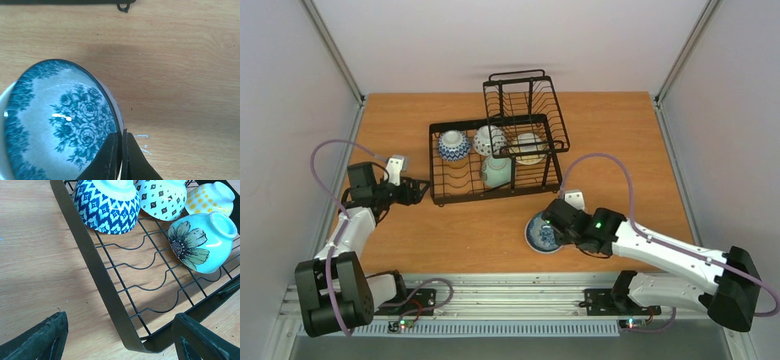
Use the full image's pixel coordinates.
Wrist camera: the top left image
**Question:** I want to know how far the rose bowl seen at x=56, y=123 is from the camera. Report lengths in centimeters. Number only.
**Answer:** 15.8

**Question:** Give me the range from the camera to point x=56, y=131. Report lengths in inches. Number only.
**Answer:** 6.2

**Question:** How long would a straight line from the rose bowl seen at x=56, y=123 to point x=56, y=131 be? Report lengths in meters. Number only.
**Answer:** 0.008

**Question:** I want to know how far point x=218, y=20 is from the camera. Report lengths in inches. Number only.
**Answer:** 8.2

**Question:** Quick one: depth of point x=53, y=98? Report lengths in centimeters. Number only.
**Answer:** 14.9

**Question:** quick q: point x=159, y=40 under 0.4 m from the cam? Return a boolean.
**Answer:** True

